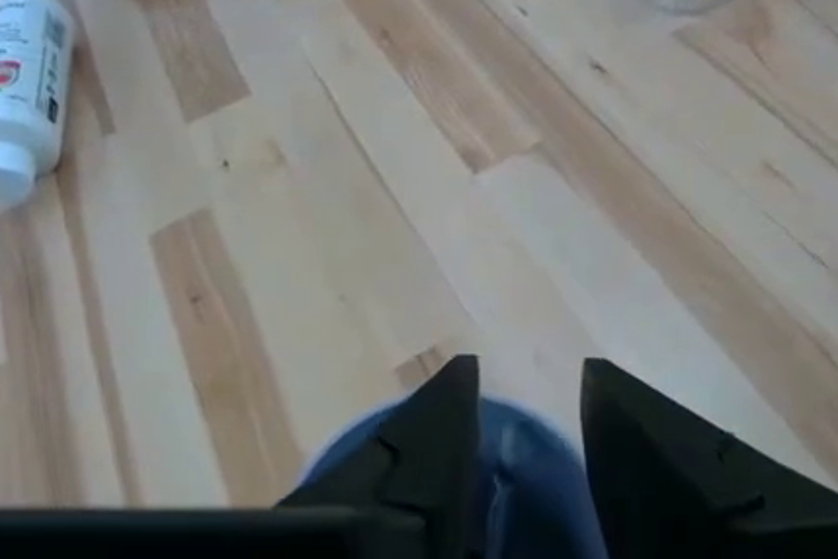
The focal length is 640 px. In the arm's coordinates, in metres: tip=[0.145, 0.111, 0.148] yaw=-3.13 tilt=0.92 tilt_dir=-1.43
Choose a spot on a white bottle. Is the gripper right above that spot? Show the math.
White bottle: at (16, 108)
Where the gripper would land: (567, 539)
Gap right in the picture ≈ -0.303 m
Gap up in the picture ≈ 0.235 m
Picture right, in the arm's axes = (cos(yaw), sin(yaw)) = (cos(-3.13), sin(-3.13)) = (-1.000, -0.012)
Picture up, in the arm's axes = (-sin(yaw), cos(yaw)) = (0.012, -1.000)
Move = gap right × picture right + gap up × picture up = -0.303 × (-1.000, -0.012) + 0.235 × (0.012, -1.000) = (0.306, -0.231) m
New position = tip + move = (0.145, 0.111) + (0.306, -0.231) = (0.451, -0.120) m
Length of the move = √(0.306² + (-0.231)²) = 0.383 m
Lined up (within 0.02 m)? 0.383 ≥ 0.02, so no
